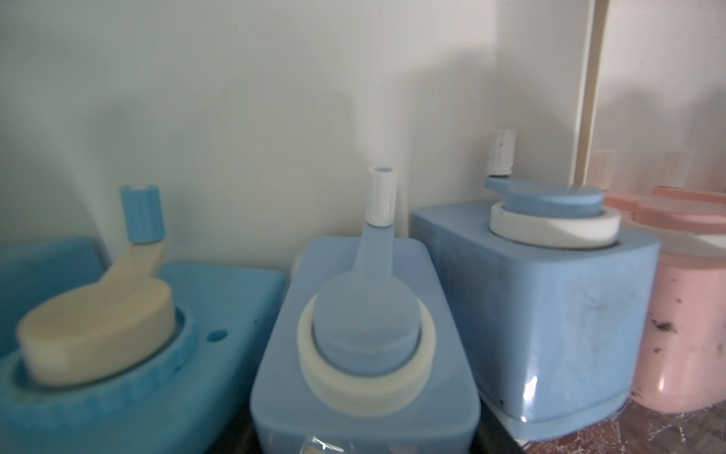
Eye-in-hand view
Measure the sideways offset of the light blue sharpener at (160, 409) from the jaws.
left: 1.6 inches
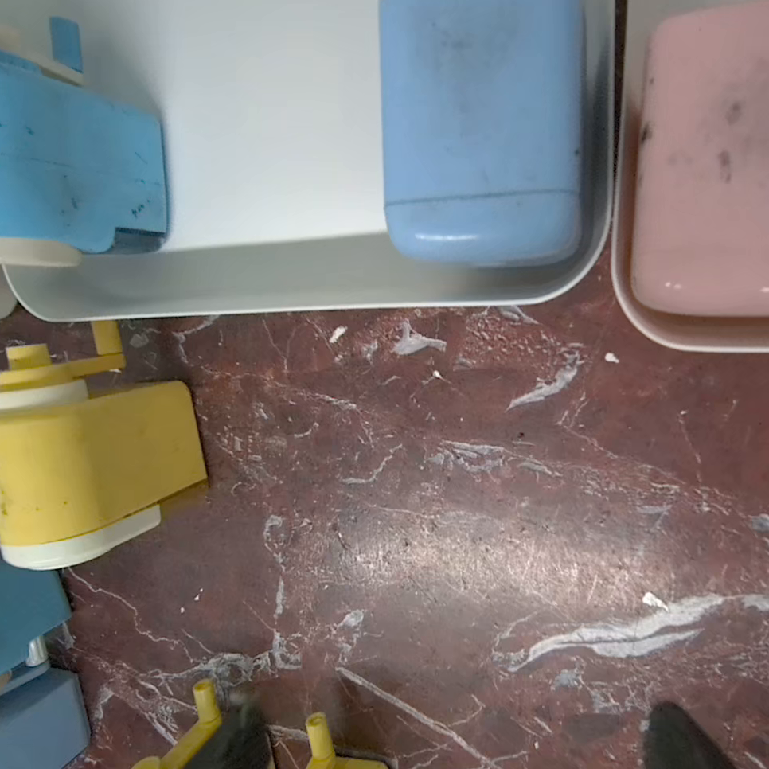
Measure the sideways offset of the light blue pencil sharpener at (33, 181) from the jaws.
left: 6.2 inches
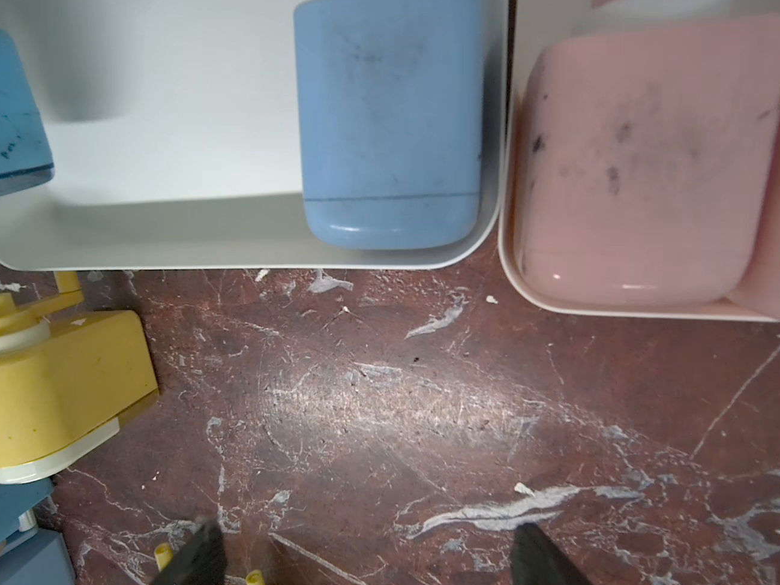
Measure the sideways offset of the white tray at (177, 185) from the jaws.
left: 4.1 inches
